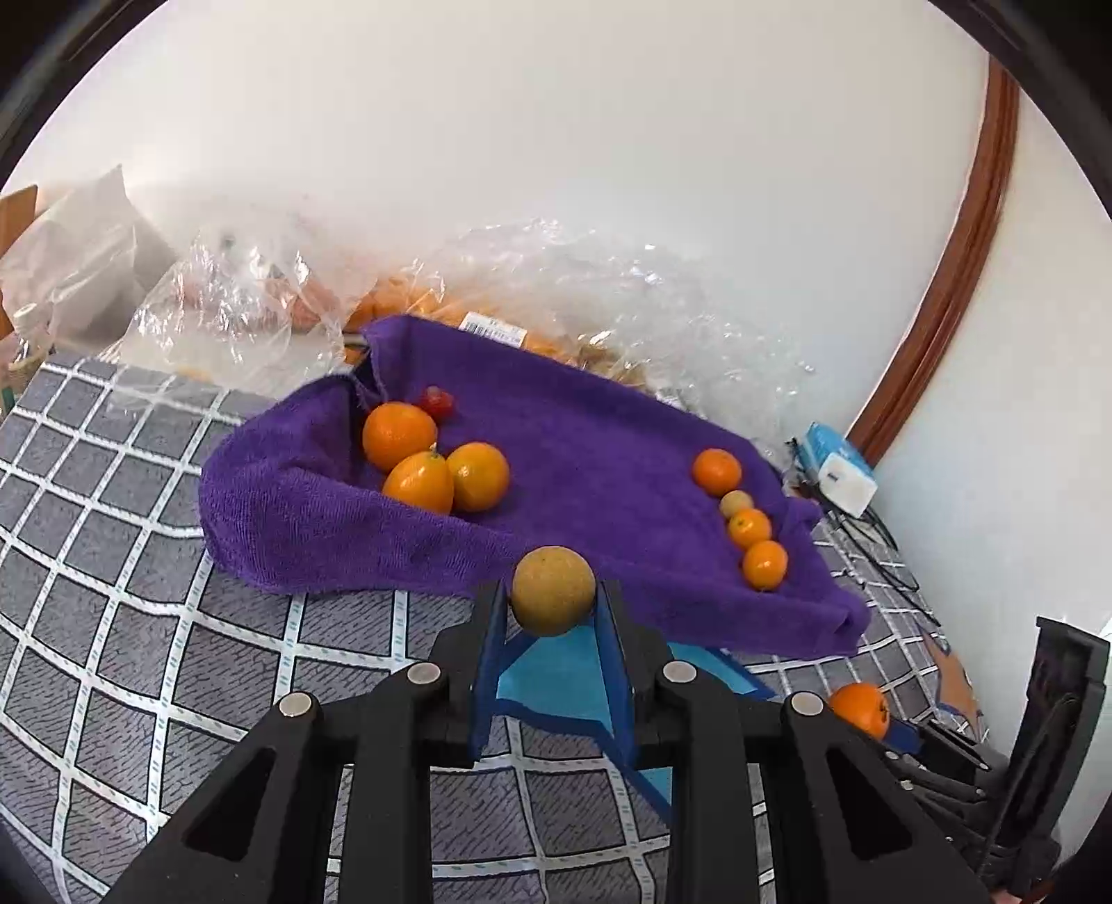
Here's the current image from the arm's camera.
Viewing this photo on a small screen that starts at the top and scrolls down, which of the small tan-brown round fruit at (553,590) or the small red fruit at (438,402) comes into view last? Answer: The small tan-brown round fruit
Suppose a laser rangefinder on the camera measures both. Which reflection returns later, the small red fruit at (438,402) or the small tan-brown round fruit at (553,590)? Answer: The small red fruit
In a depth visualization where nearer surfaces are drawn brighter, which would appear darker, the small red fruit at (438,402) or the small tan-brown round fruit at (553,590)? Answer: The small red fruit
